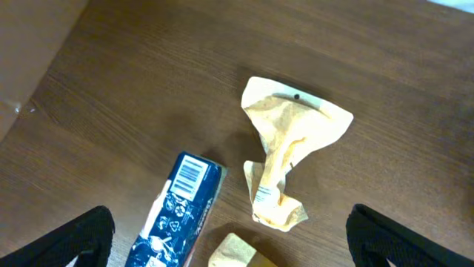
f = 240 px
<question>An arm moving in from the image's left side grabs the first object it reaches horizontally. Which is it, the tan paper packet at (300,122) or the blue packet at (164,245)?
1) the blue packet
2) the tan paper packet</question>
<answer>1</answer>
<question>If this image were split down the middle into two tiles, which tile would lack the blue packet at (164,245), left or right?
1) right
2) left</question>
<answer>1</answer>
